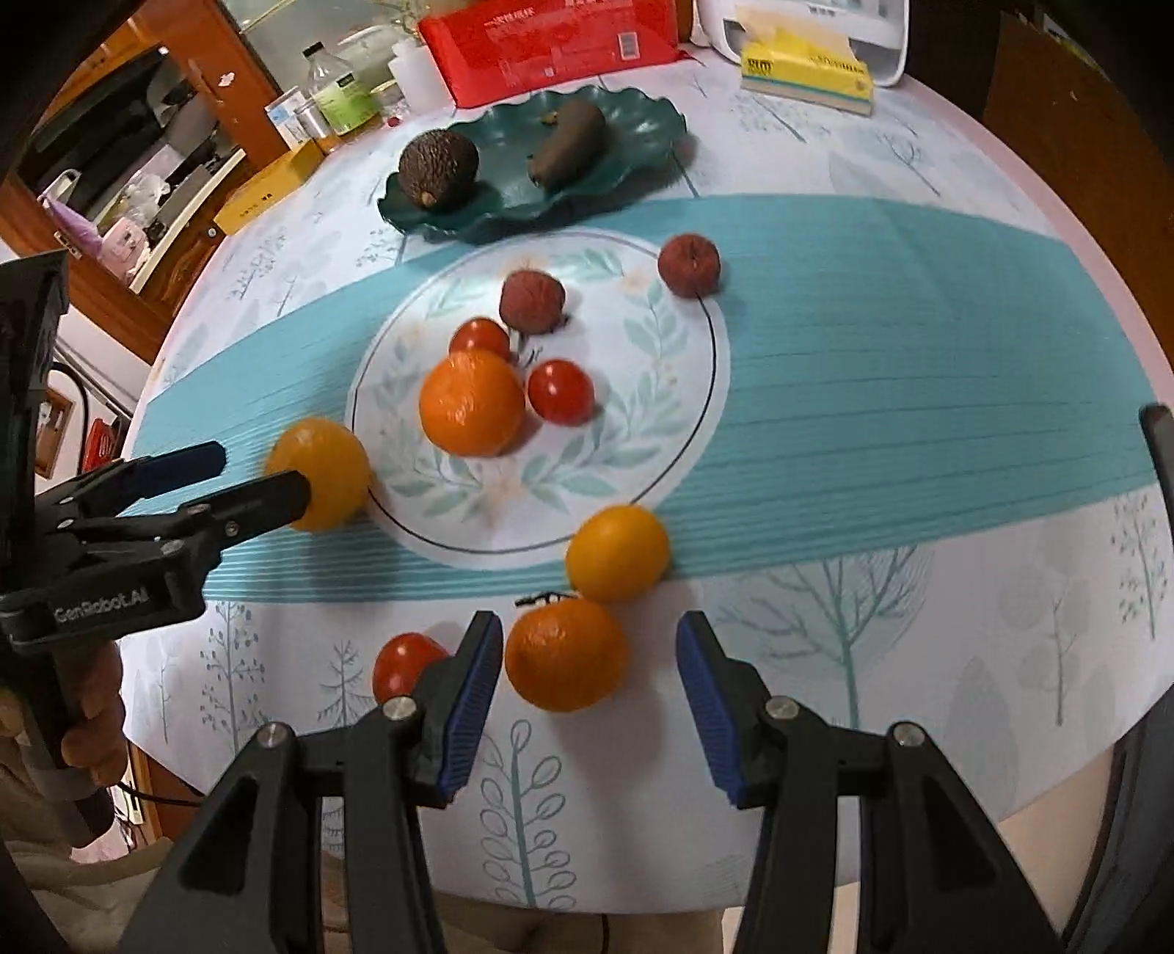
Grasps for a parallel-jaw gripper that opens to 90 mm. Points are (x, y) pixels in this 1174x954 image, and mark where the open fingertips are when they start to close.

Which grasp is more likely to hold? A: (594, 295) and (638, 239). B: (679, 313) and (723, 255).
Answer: B

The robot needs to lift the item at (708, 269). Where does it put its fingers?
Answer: [[638, 279], [742, 280]]

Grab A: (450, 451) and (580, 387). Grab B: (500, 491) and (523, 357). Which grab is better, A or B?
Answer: B

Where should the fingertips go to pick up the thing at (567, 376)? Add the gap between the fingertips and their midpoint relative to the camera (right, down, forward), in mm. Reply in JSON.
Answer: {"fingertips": [[503, 487], [522, 360]], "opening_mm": 63, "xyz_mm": [-32, -37, 187]}

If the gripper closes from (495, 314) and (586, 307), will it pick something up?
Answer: Yes

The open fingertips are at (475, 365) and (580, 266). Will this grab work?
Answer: No

